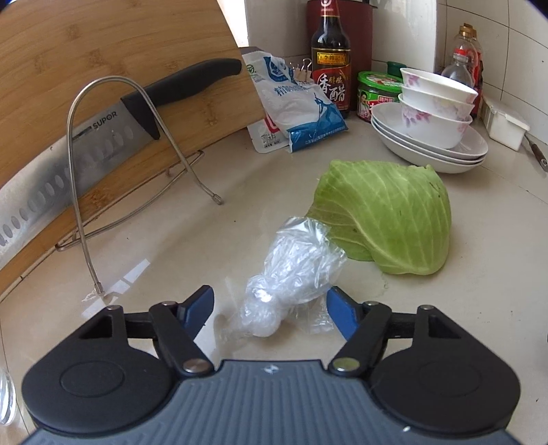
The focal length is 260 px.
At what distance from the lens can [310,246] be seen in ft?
0.479

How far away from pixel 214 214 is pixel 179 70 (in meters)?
0.149

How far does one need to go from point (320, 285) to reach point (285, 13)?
46.9cm

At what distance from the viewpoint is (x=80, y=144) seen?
0.146m

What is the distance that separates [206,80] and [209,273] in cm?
17.4

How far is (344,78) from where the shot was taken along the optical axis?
0.353 m

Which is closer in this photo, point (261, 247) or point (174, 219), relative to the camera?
point (261, 247)

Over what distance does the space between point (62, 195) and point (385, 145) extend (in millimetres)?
383

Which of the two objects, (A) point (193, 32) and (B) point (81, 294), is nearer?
(B) point (81, 294)

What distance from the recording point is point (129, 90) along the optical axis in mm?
165

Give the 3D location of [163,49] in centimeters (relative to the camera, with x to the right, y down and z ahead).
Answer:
(-10.4, -17.4, 18.4)

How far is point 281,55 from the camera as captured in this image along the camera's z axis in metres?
0.386

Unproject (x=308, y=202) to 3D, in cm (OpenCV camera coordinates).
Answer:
(3.6, -2.7, 24.4)

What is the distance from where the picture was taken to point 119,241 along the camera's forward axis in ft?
0.731

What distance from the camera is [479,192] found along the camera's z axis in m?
0.245

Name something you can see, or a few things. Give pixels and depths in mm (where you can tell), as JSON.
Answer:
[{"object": "crumpled clear plastic bag", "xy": [291, 277]}, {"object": "cut green cabbage", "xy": [394, 216], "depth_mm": 150}, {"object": "vinegar bottle", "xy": [331, 58], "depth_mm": 329}, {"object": "salt bag", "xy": [295, 106], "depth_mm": 306}, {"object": "wooden cutting board", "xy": [103, 51], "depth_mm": 144}, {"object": "knife", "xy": [86, 144], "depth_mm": 149}]

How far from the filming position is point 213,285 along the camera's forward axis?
18.2 cm

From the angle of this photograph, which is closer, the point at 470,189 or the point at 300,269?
the point at 300,269
